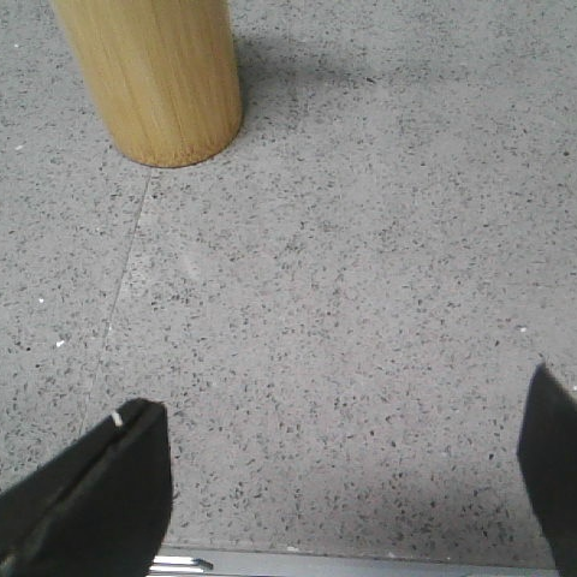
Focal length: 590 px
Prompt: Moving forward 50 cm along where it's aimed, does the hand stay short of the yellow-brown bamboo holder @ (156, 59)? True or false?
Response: False.

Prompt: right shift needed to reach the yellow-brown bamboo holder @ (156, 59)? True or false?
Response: False.

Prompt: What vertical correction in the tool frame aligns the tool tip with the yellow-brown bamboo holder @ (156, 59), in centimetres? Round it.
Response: 7 cm up.

